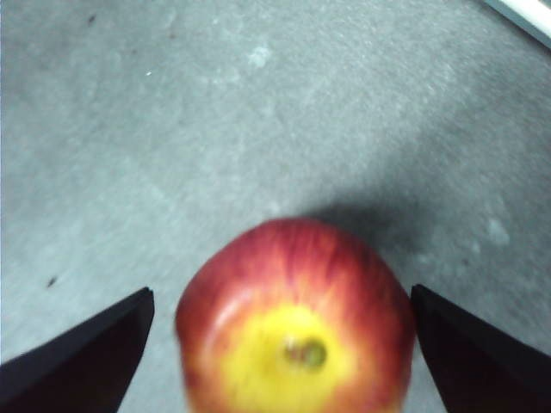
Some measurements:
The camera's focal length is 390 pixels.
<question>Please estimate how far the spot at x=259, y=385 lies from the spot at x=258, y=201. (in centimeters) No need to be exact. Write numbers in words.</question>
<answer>eight centimetres</answer>
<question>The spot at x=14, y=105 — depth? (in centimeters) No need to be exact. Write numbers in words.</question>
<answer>nineteen centimetres</answer>
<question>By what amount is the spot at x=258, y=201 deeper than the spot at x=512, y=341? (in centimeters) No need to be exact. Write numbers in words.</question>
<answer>eight centimetres</answer>
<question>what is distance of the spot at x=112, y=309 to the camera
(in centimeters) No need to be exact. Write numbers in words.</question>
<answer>eleven centimetres</answer>
